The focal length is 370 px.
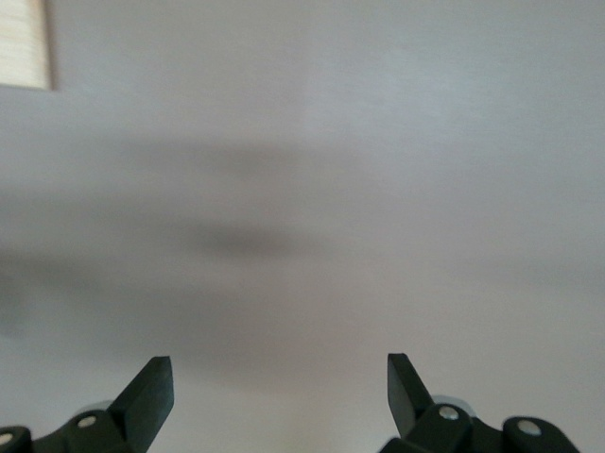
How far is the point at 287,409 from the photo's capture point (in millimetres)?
480

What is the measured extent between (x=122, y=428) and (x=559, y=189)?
17.02 inches

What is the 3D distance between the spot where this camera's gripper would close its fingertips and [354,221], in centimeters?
25.9

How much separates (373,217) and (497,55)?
198 mm

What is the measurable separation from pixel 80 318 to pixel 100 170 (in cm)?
19.7

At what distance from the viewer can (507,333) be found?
0.429 meters

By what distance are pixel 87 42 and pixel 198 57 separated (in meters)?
0.118

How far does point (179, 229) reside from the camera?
422 mm

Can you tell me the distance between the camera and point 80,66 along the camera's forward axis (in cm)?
38.1

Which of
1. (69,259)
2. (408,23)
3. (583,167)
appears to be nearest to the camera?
(408,23)

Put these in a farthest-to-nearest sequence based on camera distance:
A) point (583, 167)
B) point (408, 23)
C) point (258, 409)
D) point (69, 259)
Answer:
point (258, 409) → point (69, 259) → point (583, 167) → point (408, 23)

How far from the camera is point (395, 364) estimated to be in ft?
0.455

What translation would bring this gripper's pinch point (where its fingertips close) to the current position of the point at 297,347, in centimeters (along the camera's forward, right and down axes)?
(29.0, 0.1, 8.9)

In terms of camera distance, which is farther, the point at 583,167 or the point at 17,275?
the point at 17,275

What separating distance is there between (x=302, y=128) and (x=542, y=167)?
0.252 m

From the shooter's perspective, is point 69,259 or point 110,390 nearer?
point 69,259

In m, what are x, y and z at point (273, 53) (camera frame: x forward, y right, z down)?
(0.365, -0.031, -0.175)

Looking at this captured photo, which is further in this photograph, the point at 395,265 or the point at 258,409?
the point at 258,409

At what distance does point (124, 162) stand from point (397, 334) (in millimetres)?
373

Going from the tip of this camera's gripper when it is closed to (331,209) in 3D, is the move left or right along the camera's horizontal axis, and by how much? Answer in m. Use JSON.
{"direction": "right", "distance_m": 0.040}

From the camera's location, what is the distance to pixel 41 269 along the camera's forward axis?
0.448 metres

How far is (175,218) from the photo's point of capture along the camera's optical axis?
1.375 ft

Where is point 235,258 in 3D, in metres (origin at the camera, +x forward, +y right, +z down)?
(0.427, -0.080, 0.035)

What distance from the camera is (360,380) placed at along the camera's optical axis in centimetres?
46.0

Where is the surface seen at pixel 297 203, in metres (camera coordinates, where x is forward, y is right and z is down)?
(0.404, -0.008, -0.027)

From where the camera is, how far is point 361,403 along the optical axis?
0.469 meters

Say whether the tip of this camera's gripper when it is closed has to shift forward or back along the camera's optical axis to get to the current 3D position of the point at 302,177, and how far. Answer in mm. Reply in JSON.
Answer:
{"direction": "forward", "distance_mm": 233}
